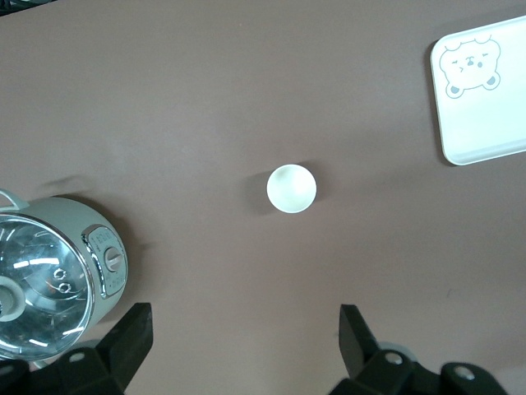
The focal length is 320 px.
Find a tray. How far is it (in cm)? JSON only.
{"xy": [477, 63], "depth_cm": 54.2}
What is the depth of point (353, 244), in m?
0.60
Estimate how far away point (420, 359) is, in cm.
63.9
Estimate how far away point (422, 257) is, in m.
0.60
